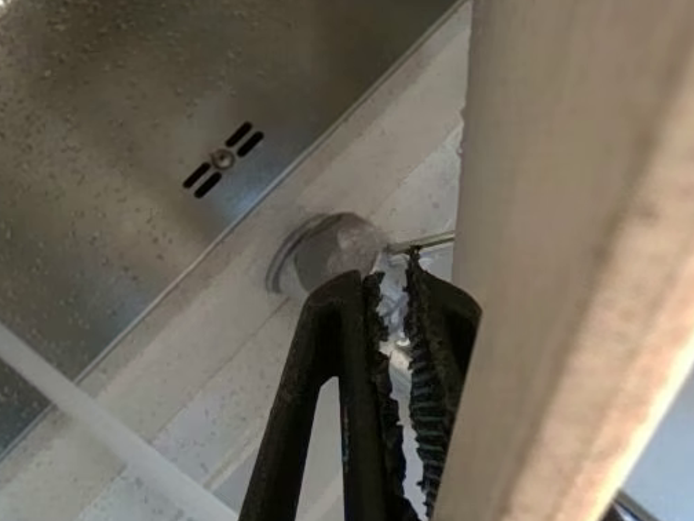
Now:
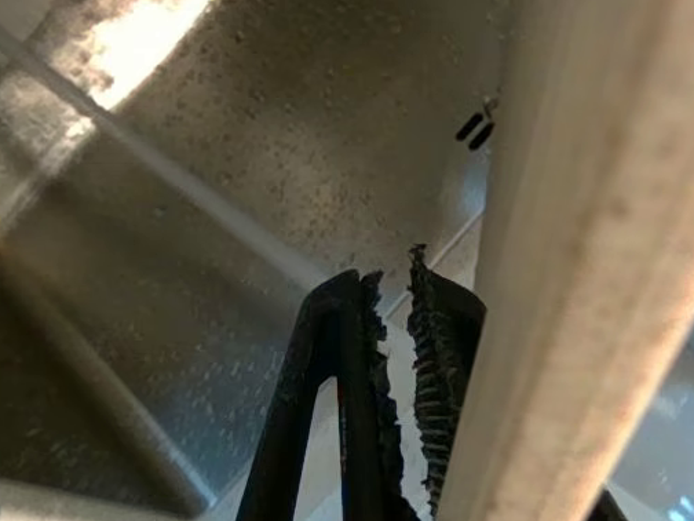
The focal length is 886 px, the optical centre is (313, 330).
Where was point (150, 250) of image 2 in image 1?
out of view
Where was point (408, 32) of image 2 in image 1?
[138, 82]
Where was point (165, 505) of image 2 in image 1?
out of view
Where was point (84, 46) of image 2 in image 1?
out of view
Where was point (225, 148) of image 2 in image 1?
out of view
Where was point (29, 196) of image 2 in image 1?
out of view
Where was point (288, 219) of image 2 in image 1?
[11, 257]
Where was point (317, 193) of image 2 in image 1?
[40, 232]
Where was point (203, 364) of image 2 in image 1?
out of view
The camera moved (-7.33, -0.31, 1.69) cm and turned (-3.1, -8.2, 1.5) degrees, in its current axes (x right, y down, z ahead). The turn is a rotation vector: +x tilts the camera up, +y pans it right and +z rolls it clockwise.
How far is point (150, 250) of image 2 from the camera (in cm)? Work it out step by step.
Same point in image 1: out of view, so can't triangulate
Estimated depth ~ 44.3 cm
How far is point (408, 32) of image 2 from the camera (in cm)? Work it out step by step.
Same point in image 1: (138, 82)
Lens distortion: small
With the camera's turn undone = (138, 82) rotated by (3.1, 8.2, -1.5) degrees = (258, 38)
Shift in x = 258 - 408 = -150 px
Pixels from centre = 258 - 313 = -55 px
Depth = (focal length * move right - pixels from centre * move ahead) / shift = (886 * (-7.33) - (-55) * 1.69) / (-150) = (-6494.38 - (-92.95)) / (-150) = -6401.43 / (-150) = 42.7 cm
